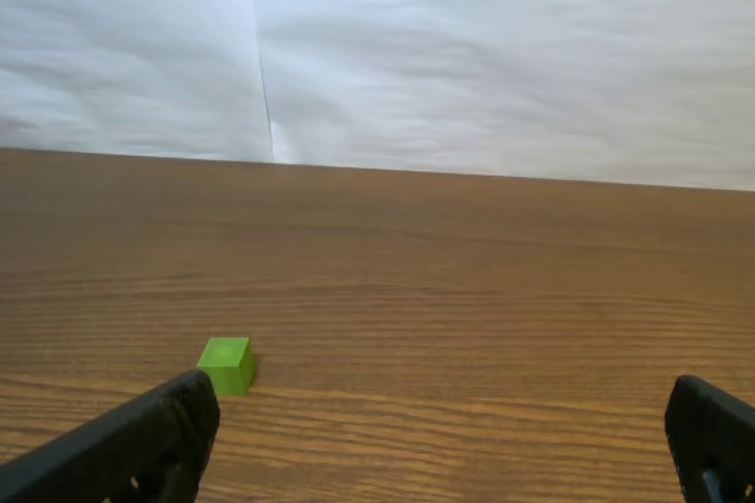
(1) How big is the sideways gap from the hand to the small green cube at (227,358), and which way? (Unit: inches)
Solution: Looks like 5.5in to the left.
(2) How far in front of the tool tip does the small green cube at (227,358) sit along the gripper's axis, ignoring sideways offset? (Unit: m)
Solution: 0.152m forward.
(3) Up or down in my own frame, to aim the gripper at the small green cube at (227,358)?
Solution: Move the gripper down.
